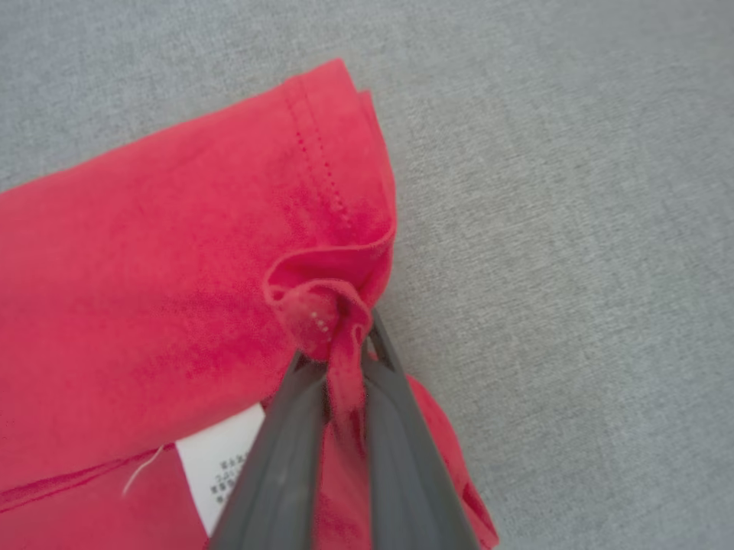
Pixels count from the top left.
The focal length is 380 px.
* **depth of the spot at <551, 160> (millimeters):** 136
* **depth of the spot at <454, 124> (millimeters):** 138
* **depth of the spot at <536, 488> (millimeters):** 115
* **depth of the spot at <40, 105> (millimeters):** 135
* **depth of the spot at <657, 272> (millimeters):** 129
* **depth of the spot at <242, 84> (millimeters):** 138
